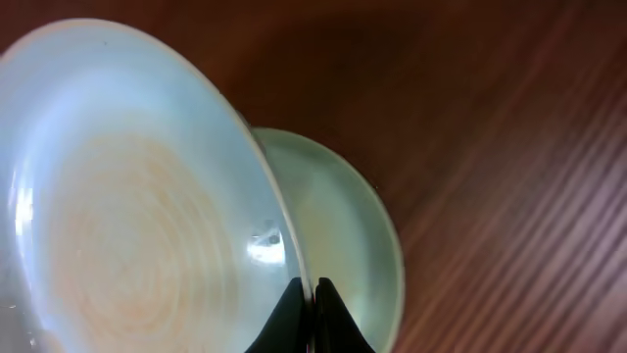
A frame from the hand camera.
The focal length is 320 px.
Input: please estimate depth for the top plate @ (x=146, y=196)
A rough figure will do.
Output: 12 cm.
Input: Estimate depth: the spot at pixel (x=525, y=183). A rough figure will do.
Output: 20 cm.
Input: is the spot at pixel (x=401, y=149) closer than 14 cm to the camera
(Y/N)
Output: N.
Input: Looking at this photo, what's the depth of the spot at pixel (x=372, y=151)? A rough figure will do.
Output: 22 cm.
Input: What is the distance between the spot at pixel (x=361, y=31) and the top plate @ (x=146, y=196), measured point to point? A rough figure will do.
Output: 19 cm.
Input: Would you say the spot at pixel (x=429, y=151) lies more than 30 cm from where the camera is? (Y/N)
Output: N.
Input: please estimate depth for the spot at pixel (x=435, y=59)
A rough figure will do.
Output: 22 cm.
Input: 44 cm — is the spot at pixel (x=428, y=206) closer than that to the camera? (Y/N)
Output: Y.
